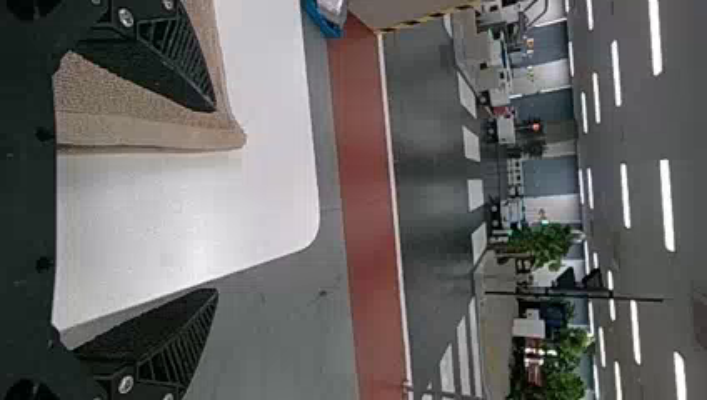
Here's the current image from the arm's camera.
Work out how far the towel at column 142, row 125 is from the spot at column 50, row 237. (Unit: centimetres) 12.1 centimetres
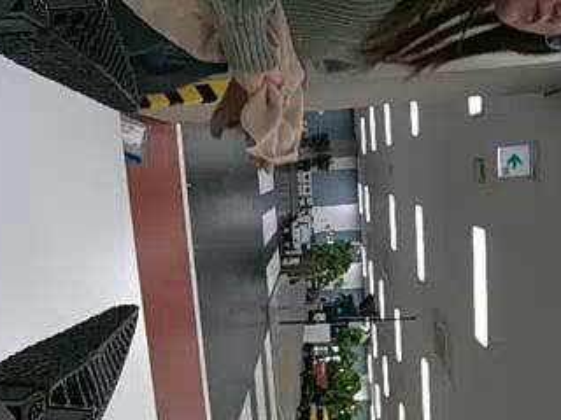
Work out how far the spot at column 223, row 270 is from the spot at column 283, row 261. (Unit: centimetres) 566.3 centimetres
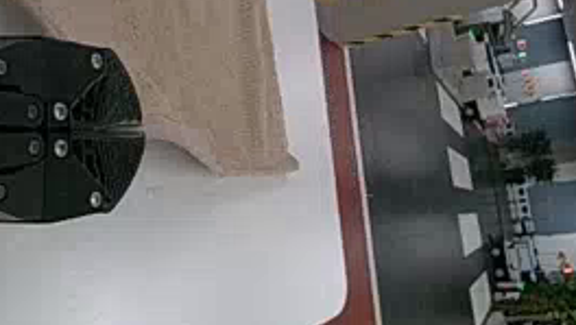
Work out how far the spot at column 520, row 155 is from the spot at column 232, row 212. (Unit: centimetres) 1487.4 centimetres
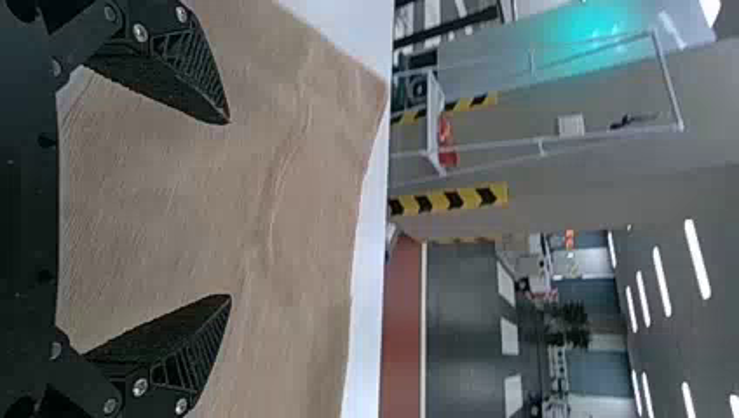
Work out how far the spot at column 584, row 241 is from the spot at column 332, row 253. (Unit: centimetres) 1507.7 centimetres
